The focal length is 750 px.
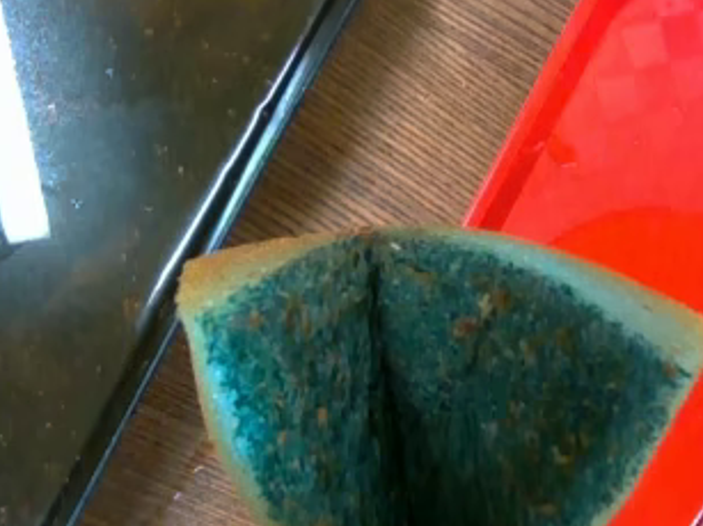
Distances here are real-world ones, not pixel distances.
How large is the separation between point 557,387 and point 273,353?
27mm

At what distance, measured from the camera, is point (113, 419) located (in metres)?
0.19

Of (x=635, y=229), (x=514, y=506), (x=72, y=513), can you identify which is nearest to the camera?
(x=514, y=506)

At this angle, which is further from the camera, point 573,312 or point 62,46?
point 62,46

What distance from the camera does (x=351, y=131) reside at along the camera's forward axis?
0.20 metres

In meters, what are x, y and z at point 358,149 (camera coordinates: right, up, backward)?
(0.002, 0.030, -0.203)

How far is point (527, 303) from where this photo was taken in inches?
2.87

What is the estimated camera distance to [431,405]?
75mm

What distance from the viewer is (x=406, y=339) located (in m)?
0.08

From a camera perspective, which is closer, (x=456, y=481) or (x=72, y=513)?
(x=456, y=481)

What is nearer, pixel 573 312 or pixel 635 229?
pixel 573 312

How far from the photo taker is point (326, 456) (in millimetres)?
71

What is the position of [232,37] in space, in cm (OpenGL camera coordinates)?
(-2.9, 5.7, -19.6)

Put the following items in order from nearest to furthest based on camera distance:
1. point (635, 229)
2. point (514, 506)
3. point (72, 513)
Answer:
point (514, 506) < point (72, 513) < point (635, 229)

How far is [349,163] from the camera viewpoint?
0.663 feet

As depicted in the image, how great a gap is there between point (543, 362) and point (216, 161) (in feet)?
0.45

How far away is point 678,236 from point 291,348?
0.17 m

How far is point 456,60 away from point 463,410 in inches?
6.01

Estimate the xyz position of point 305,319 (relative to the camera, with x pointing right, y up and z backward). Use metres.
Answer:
(-0.004, -0.006, -0.074)

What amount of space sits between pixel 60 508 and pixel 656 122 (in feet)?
0.63

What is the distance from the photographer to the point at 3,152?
0.614 ft

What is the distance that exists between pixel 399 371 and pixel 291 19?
0.14 meters

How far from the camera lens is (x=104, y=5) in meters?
0.19
